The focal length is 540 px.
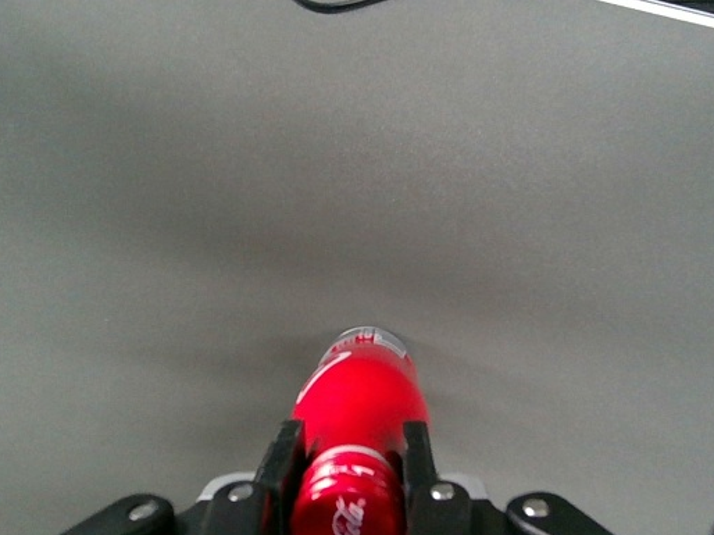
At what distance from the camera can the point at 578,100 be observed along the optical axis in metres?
0.304

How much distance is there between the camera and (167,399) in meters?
0.299

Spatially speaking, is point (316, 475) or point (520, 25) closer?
point (316, 475)

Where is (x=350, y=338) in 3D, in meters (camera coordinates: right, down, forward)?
(-0.003, 0.035, 0.262)

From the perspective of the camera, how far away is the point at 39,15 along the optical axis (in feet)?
0.977

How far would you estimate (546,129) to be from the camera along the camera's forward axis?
304 mm

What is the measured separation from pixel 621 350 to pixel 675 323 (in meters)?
0.037

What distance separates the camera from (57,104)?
0.298 m

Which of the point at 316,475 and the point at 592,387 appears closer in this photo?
the point at 316,475

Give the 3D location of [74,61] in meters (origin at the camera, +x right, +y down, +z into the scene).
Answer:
(-0.155, -0.113, 0.298)

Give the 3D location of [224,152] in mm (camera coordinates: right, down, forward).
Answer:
(-73, -64, 300)

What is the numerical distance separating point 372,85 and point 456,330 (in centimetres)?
14.6

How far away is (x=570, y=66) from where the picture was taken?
0.304 meters

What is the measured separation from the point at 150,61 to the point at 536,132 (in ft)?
0.724

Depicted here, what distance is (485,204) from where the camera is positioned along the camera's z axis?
0.993 ft

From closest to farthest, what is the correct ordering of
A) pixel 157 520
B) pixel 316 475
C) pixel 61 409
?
pixel 157 520 < pixel 316 475 < pixel 61 409

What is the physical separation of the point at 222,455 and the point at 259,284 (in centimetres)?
9.7

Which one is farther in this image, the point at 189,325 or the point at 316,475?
the point at 189,325

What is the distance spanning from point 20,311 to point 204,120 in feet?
0.477

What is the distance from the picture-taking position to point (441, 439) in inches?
11.91

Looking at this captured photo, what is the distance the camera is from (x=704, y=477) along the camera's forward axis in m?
0.306

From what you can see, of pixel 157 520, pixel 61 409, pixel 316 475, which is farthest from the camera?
pixel 61 409

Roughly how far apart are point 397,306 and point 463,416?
73 millimetres
